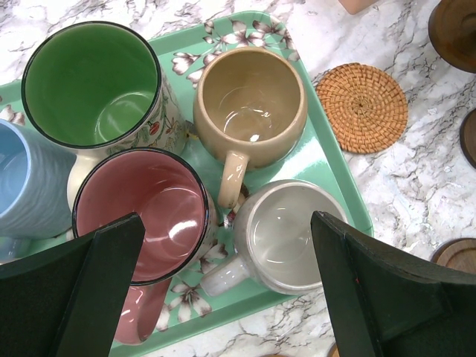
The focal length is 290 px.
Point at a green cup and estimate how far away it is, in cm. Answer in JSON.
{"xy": [98, 97], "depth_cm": 28.2}
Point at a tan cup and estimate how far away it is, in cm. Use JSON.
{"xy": [250, 105], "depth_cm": 30.4}
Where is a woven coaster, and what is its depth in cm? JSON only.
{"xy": [364, 102], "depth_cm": 32.5}
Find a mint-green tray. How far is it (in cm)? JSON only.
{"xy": [184, 51], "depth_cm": 33.7}
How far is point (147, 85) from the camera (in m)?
0.292
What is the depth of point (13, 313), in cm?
6.4
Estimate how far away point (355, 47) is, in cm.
34.3
